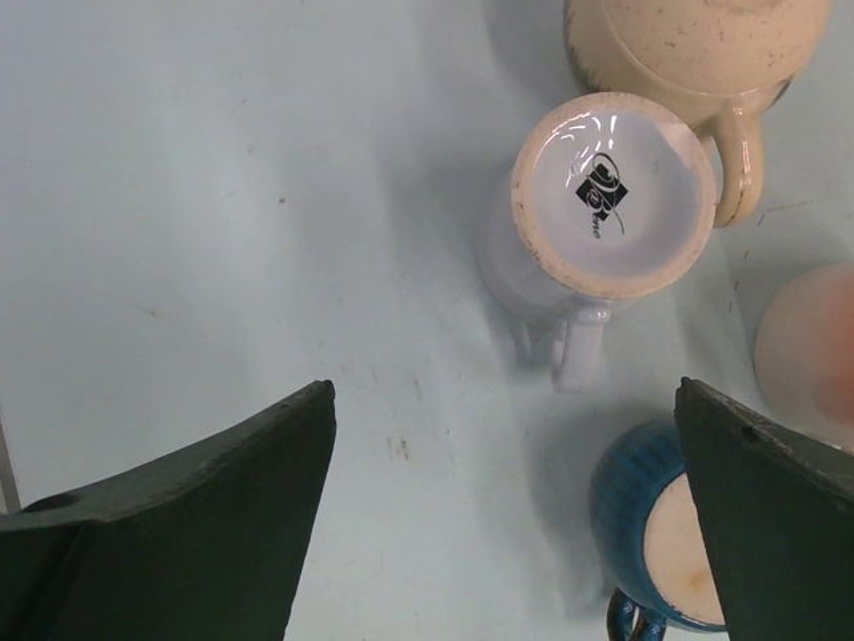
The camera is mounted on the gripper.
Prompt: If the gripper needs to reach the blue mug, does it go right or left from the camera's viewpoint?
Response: right

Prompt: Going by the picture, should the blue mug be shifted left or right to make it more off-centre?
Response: right

